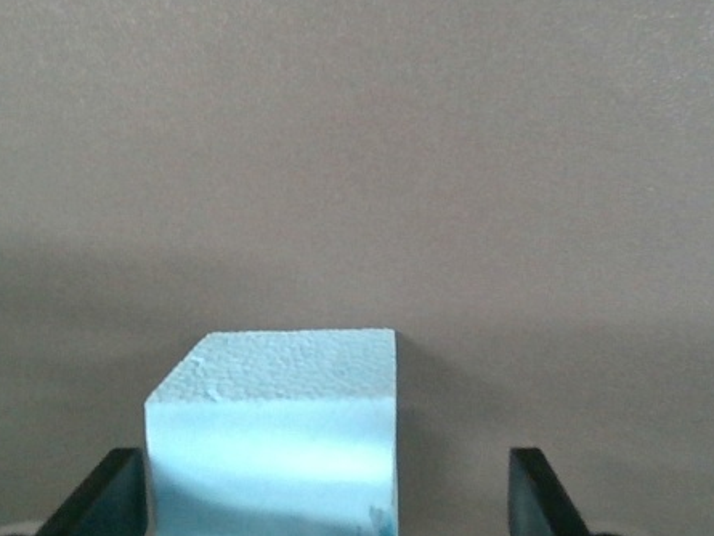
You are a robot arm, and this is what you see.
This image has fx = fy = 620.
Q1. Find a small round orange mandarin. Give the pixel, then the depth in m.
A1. There isn't a small round orange mandarin in this view.

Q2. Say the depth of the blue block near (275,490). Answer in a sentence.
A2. It's roughly 0.137 m from the lens.

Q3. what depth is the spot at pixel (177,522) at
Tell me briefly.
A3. Estimated at 0.140 m.

